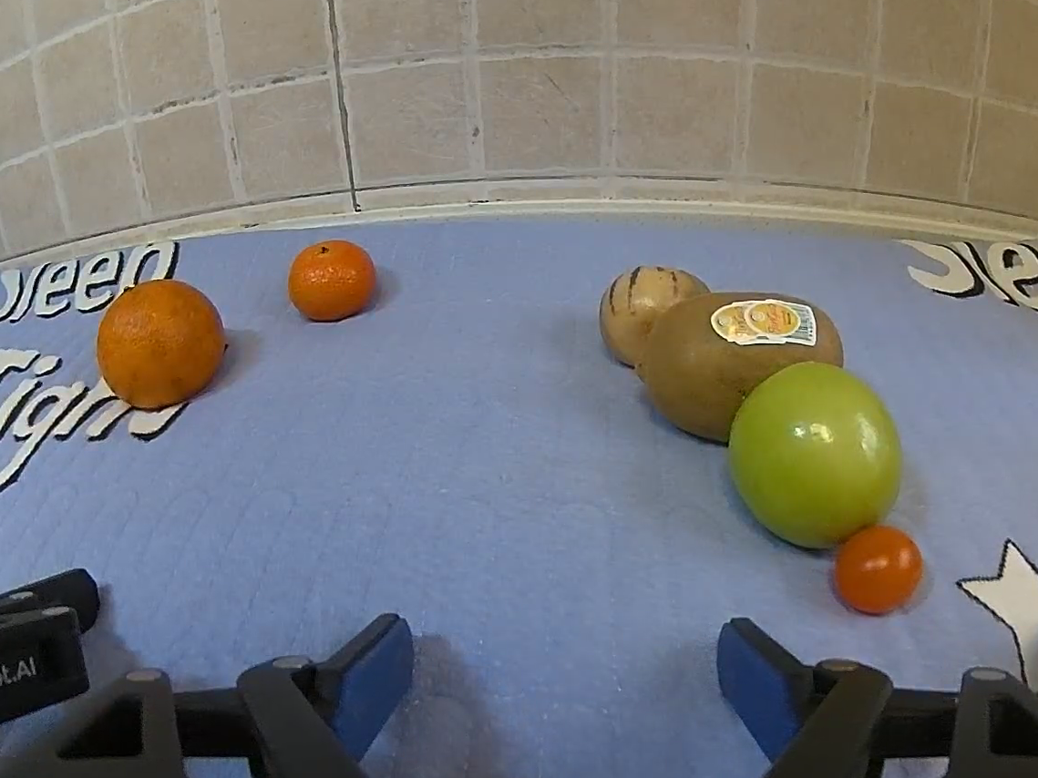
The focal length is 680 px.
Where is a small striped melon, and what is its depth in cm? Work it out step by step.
Position in the image: (643, 303)
Edges: (606, 345), (674, 268)
Apparent span = √((674 − 606)² + (345 − 268)²) = 103 px
Physical span ≈ 3.9 cm
Distance from the camera = focal length × physical span ÷ apparent span = 680 × 3.9 ÷ 103 = 25.7 cm
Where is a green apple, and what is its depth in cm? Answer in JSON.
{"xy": [817, 454], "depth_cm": 16.7}
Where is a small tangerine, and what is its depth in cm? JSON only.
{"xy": [334, 281], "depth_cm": 28.6}
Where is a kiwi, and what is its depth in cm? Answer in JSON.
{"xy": [734, 363], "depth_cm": 20.1}
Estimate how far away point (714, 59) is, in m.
0.32
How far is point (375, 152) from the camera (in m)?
0.35
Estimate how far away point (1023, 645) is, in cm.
15.0
